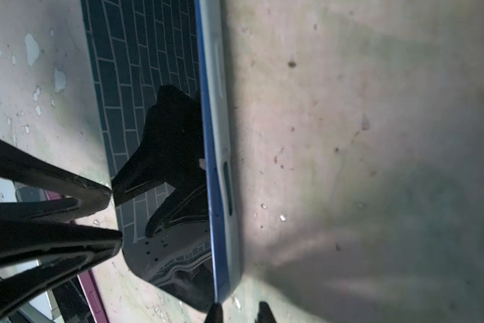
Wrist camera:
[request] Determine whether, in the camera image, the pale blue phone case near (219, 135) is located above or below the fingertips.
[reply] Above.
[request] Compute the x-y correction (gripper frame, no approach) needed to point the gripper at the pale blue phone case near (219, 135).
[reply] 0.2 inches left; 2.3 inches up.
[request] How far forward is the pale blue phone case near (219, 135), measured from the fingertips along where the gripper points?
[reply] 1.0 inches.
